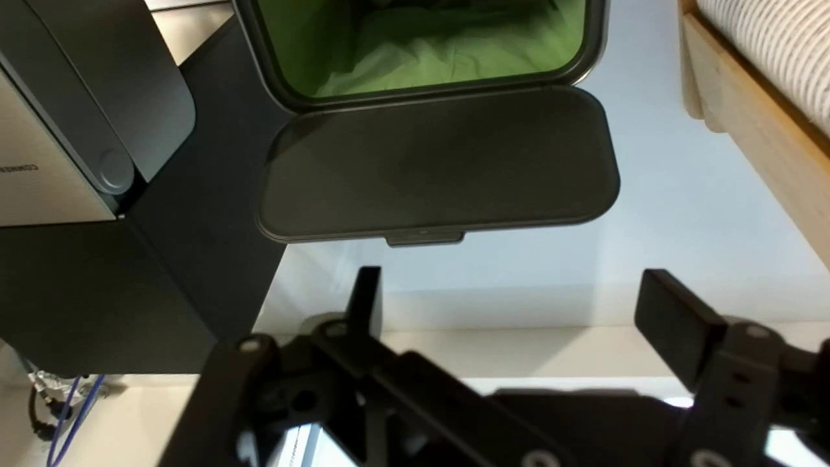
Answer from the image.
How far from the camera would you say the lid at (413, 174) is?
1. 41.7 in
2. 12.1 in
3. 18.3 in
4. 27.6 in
2. 12.1 in
